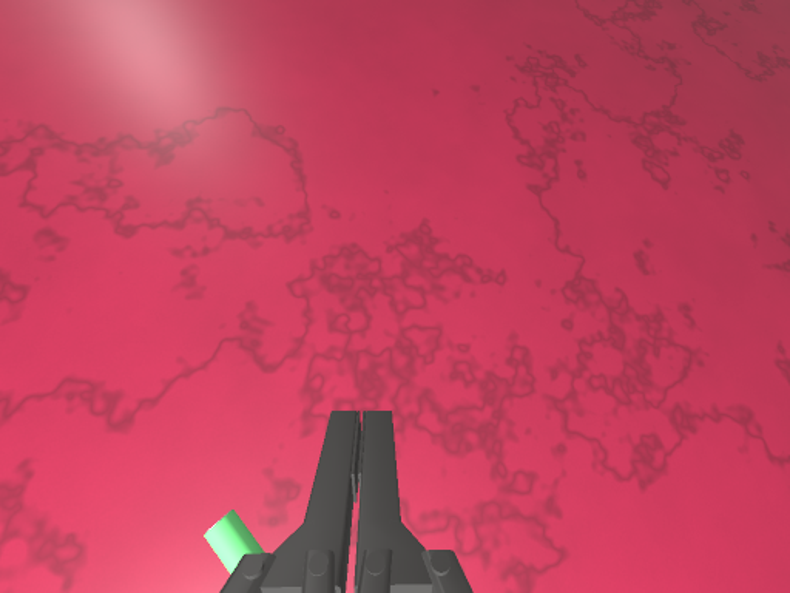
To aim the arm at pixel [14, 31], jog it 18 centimeters left and 13 centimeters up.
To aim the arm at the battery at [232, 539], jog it 4 centimeters left and 2 centimeters down.
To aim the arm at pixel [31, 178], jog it 15 centimeters left and 7 centimeters up.
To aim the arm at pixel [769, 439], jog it 19 centimeters right and 3 centimeters down.
